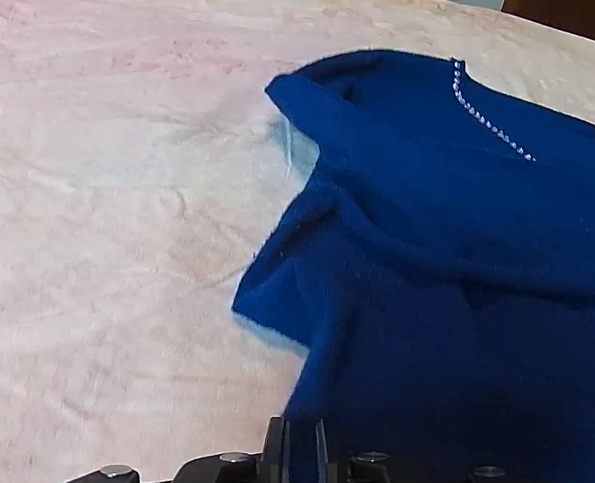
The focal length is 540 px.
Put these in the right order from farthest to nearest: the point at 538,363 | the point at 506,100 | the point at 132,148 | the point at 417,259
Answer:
the point at 506,100, the point at 132,148, the point at 417,259, the point at 538,363

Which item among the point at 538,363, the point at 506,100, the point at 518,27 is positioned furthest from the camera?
the point at 518,27

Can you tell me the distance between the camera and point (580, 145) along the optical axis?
399 millimetres

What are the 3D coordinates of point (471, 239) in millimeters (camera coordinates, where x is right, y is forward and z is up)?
(85, 254, 2)

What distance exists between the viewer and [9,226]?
23.3cm

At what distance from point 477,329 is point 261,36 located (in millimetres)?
346

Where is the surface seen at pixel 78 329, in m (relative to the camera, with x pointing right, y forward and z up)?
(-0.086, 0.198, -0.033)

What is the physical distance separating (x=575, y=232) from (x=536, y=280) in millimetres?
68

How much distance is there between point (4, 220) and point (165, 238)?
0.271 feet

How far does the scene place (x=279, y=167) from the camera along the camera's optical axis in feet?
0.992

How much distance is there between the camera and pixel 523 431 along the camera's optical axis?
16.7cm

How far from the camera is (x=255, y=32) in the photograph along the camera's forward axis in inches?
18.33

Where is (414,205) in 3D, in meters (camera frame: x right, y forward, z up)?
(0.057, 0.259, 0.018)

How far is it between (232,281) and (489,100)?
11.61 inches

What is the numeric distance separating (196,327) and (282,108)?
15.4 centimetres

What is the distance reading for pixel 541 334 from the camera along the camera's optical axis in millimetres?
223

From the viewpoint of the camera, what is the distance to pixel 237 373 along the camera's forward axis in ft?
0.641

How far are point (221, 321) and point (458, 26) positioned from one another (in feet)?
1.838

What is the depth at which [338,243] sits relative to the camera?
0.243 meters

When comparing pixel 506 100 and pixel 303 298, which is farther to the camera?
pixel 506 100

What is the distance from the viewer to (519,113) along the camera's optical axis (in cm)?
41.4

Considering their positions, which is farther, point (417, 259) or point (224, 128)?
point (224, 128)

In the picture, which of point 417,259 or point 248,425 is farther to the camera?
point 417,259
